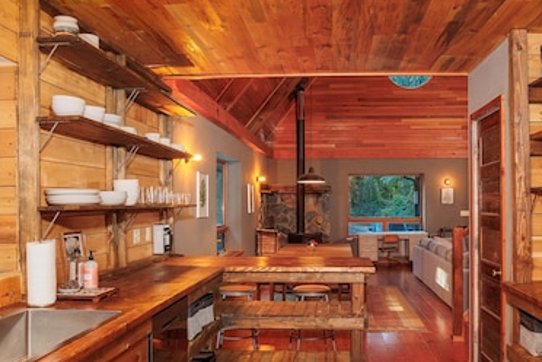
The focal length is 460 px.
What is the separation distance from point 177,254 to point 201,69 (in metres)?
1.65

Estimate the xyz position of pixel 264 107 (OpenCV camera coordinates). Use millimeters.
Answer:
(-84, -1359, 8862)

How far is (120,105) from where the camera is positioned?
332 centimetres

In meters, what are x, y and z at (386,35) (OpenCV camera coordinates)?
(0.75, -0.92, 2.97)

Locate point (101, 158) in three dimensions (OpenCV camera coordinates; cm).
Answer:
(-106, -13, 312)

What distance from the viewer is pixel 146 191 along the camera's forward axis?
3.25 metres

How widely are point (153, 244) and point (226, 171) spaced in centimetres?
408

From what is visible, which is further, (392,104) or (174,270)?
(392,104)

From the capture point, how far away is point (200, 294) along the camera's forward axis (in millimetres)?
2979

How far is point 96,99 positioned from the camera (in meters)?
3.09

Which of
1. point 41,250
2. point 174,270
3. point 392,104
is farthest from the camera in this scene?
point 392,104

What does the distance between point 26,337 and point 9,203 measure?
0.63 m

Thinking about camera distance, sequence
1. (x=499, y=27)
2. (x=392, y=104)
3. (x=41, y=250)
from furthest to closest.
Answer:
(x=392, y=104) > (x=499, y=27) > (x=41, y=250)

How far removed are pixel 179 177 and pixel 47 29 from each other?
7.63 ft

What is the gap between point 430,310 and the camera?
584 centimetres

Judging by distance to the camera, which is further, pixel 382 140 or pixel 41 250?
pixel 382 140

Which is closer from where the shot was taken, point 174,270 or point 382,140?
point 174,270

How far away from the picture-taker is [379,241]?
10669 millimetres

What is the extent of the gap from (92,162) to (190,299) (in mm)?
1036

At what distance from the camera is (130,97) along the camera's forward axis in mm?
3419

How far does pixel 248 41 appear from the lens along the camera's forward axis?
10.5 feet

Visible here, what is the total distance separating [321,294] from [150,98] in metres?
2.39

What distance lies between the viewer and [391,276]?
28.5ft
